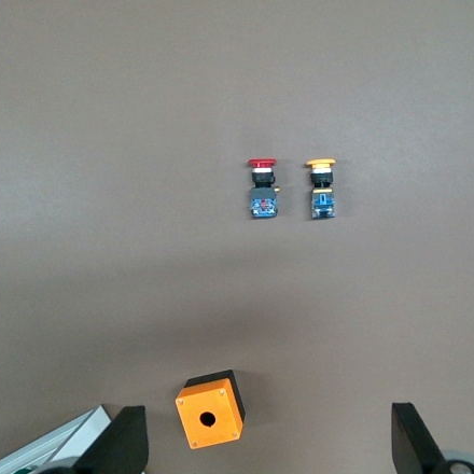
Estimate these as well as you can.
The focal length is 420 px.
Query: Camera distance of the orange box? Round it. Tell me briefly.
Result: Its depth is about 57 cm.
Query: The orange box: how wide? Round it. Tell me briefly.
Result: I'd say 8 cm.
